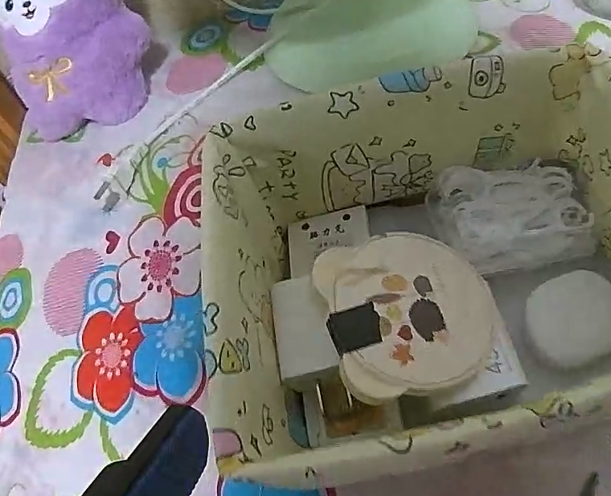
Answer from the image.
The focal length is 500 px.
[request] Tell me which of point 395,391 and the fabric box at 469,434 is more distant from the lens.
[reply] point 395,391
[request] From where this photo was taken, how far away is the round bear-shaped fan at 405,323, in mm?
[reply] 193 mm
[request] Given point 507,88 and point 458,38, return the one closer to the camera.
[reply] point 507,88
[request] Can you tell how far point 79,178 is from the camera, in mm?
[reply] 377 mm
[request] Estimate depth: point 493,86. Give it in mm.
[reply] 204 mm
